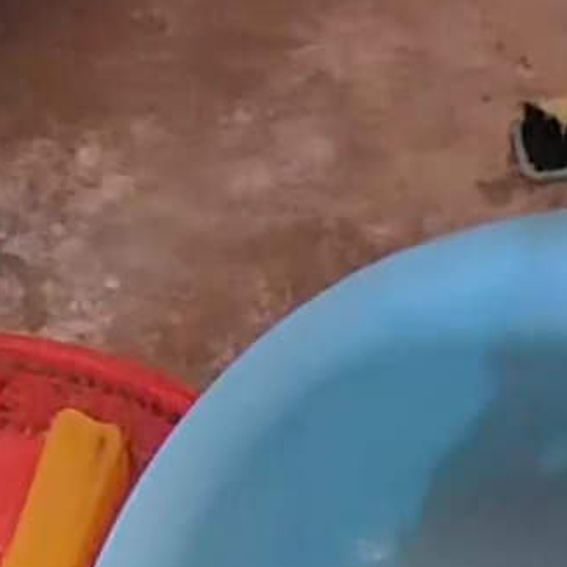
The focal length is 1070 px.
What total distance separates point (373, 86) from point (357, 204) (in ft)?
0.268

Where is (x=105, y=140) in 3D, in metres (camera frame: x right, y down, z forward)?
(-0.095, -0.077, 0.571)

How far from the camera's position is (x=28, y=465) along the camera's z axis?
461 mm

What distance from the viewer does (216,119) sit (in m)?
0.579

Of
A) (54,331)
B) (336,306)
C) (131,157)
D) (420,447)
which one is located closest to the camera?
(336,306)

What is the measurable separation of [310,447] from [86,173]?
24.3cm

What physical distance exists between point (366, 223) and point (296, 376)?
18.5 cm

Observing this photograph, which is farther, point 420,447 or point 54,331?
point 54,331

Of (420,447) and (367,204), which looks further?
(367,204)

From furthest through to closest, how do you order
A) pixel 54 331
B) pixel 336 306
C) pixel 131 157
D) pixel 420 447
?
pixel 131 157, pixel 54 331, pixel 420 447, pixel 336 306

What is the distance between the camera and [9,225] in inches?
21.12

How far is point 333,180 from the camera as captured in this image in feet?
1.803

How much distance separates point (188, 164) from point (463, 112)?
15.1 cm

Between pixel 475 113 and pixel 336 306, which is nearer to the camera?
pixel 336 306

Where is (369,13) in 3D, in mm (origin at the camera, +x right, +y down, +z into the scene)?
(49, -155, 614)

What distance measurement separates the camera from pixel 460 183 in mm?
550

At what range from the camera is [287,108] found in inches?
22.80

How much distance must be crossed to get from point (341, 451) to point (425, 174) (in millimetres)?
210

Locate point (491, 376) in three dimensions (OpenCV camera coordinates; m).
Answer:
(0.080, 0.036, 0.411)

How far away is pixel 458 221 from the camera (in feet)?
1.758

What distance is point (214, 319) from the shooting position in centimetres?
50.2

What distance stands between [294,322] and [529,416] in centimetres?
11.8

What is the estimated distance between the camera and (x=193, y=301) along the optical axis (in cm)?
51.0
